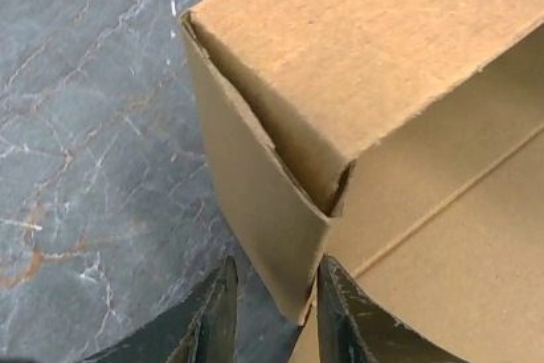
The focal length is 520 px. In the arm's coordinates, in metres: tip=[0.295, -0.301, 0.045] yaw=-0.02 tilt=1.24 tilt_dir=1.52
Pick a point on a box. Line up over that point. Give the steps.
Box: pixel (455, 44)
Spot straight below the gripper: (275, 273)
Gap right in the picture ≈ 0.030 m
Gap up in the picture ≈ 0.028 m
Picture right, in the arm's axes = (cos(yaw), sin(yaw)) = (cos(-0.02), sin(-0.02)) = (1.000, -0.020)
Picture up, in the arm's axes = (-sin(yaw), cos(yaw)) = (0.020, 1.000)
Move = gap right * picture right + gap up * picture up = 0.030 * (1.000, -0.020) + 0.028 * (0.020, 1.000) = (0.031, 0.027) m
New position = tip + move = (0.295, -0.301) + (0.031, 0.027) = (0.326, -0.274) m
Length of the move = sqrt(0.031^2 + 0.027^2) = 0.041 m
Lined up before moving (within 0.02 m)? 0.041 >= 0.02, so no
